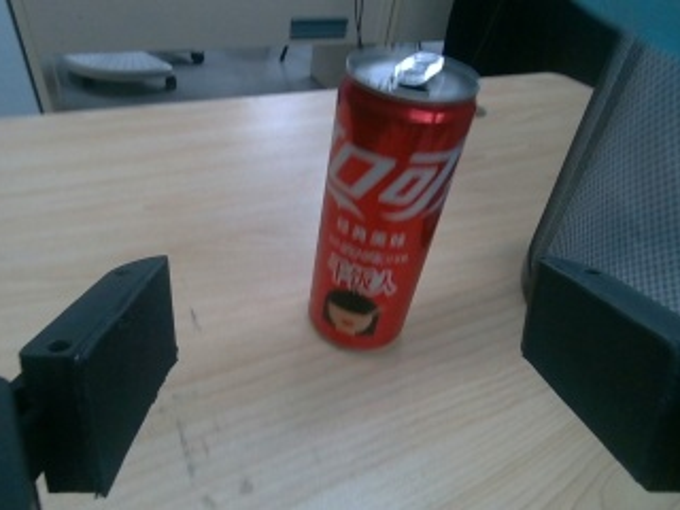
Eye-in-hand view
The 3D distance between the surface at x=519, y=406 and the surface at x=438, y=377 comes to 4.4 cm.
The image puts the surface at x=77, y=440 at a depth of 6.3 cm.
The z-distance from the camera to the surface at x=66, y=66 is 187.3 cm.
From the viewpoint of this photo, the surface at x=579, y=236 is 26.8 cm away.
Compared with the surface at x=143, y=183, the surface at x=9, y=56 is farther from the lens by 80.8 cm.
